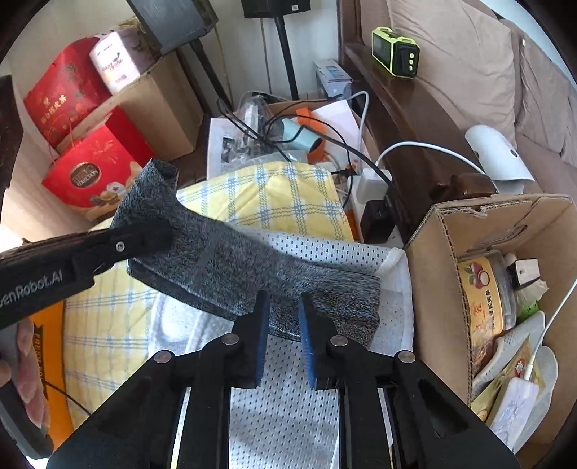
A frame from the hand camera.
[INFO] closer one (the surface at column 347, row 290, the surface at column 194, row 154): the surface at column 347, row 290
[INFO] line length the surface at column 194, row 154 to the surface at column 347, row 290: 55.3 cm
[INFO] the surface at column 194, row 143 ↔ the surface at column 432, row 291 distance: 61.9 cm
[INFO] the surface at column 194, row 143 to the surface at column 278, row 194 depth separation: 34.5 cm
